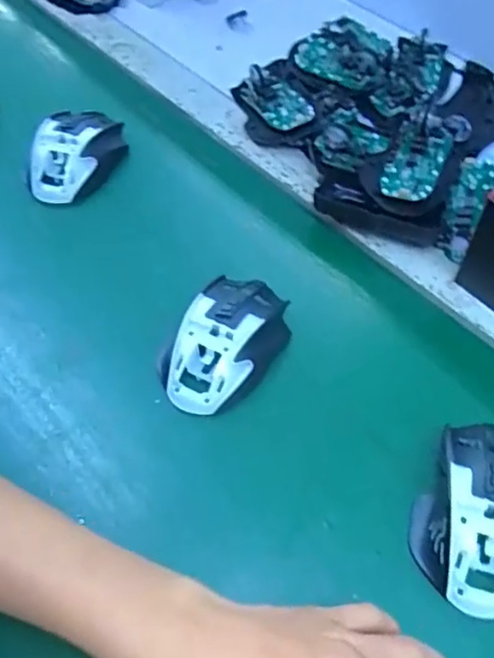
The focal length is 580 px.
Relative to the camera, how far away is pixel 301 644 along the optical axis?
25.5 cm

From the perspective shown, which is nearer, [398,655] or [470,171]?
[398,655]

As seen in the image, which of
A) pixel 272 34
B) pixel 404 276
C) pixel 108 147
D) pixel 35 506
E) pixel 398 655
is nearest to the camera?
pixel 398 655

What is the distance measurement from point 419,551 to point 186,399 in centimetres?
18.1

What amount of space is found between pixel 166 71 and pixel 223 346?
0.393 meters

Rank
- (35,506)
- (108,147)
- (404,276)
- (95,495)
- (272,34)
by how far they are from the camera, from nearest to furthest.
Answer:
(35,506) → (95,495) → (404,276) → (108,147) → (272,34)

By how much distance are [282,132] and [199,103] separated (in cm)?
11.2

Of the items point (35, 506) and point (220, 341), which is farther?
point (220, 341)

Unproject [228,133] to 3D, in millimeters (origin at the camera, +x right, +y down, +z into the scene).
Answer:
(-18, -194, 588)

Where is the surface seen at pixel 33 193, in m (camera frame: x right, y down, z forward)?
(-0.189, -0.121, 0.532)

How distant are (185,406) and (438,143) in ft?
1.051

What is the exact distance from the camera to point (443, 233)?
48.5 cm

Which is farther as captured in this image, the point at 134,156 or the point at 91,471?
the point at 134,156

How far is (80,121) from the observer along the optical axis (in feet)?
1.824

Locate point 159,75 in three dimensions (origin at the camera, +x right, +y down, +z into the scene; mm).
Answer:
(-94, -276, 649)

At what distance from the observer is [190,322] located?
1.359 feet

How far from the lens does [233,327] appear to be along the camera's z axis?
412 mm

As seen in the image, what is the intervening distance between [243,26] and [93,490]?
1.871 feet

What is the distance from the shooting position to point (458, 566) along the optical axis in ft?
1.079

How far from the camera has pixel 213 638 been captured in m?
0.247

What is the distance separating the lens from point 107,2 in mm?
725

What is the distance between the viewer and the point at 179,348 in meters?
0.407

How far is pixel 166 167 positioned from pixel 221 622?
431 mm
